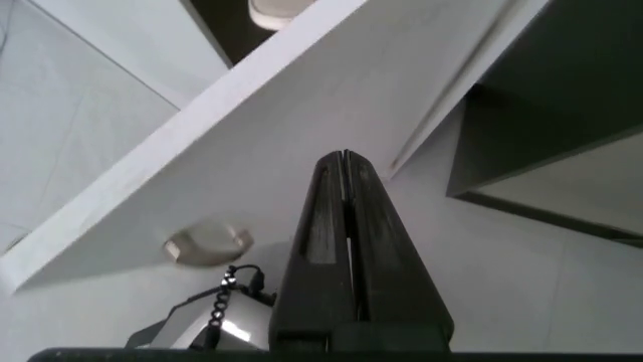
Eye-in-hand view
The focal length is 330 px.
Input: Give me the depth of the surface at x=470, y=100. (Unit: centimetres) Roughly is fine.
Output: 90 centimetres
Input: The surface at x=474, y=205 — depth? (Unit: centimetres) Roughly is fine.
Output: 92 centimetres
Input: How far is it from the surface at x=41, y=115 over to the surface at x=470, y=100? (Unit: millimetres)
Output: 1287 millimetres
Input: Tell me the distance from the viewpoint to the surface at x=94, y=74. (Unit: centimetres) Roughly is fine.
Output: 102 centimetres
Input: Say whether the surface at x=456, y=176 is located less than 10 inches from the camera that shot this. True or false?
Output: False
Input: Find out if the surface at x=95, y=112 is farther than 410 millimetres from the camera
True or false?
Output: True
